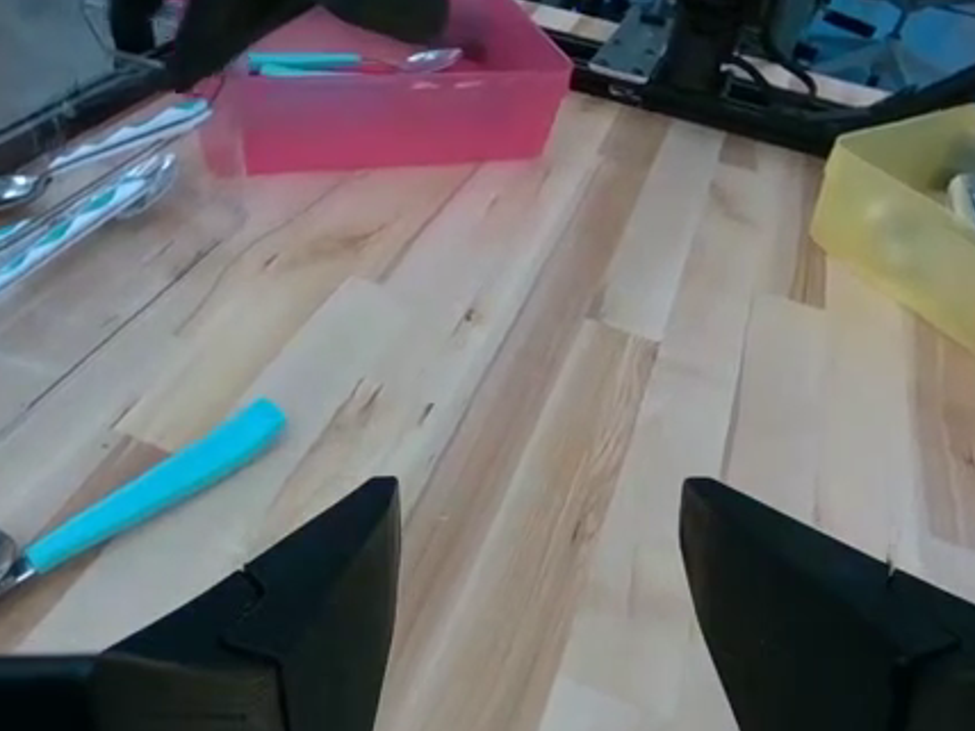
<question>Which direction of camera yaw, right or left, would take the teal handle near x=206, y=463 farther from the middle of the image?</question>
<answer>Right</answer>
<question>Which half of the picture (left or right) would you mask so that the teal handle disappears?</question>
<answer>Left</answer>
